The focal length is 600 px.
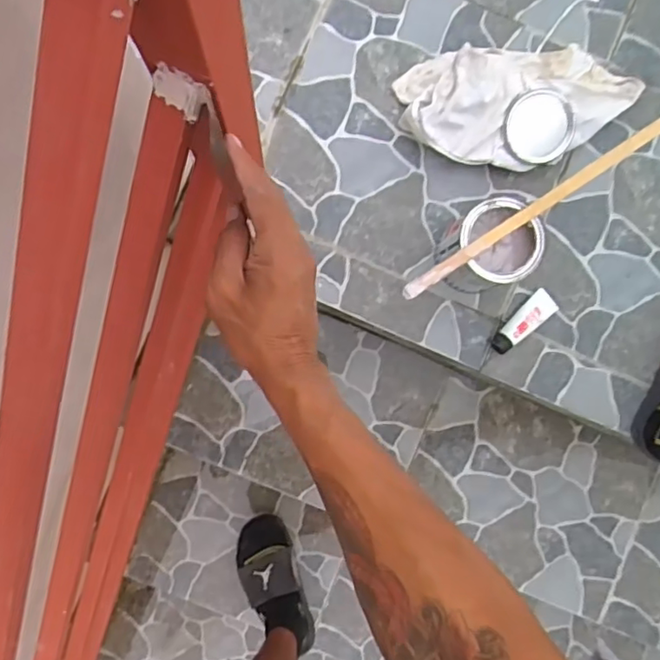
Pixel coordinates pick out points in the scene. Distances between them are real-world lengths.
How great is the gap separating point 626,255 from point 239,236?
63.0cm

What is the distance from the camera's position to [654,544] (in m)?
0.994

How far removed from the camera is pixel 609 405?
0.822 m

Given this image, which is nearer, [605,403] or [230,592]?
[605,403]

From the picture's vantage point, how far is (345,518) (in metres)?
0.357

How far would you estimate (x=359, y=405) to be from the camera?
0.974 m

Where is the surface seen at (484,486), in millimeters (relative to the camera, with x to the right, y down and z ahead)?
(250, 254, 974)

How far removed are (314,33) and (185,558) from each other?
92.1cm

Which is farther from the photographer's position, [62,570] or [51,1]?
[62,570]

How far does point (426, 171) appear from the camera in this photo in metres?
0.826

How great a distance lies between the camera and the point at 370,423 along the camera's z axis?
967mm

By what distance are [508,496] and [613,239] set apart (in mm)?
433

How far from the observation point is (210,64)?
1.166ft

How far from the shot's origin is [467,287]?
0.796 m

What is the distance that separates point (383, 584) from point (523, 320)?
54.6cm

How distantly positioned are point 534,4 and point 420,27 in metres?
0.158

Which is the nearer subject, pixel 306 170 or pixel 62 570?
pixel 62 570

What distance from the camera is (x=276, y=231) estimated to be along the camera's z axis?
381mm

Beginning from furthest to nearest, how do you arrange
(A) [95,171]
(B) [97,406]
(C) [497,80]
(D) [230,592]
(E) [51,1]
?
1. (D) [230,592]
2. (C) [497,80]
3. (B) [97,406]
4. (A) [95,171]
5. (E) [51,1]

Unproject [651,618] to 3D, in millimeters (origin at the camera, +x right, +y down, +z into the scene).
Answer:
(531, 476, 993)

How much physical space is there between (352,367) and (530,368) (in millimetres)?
282

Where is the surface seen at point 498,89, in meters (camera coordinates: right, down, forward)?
(0.216, -0.307, 0.770)

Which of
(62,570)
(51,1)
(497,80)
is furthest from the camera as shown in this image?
(497,80)
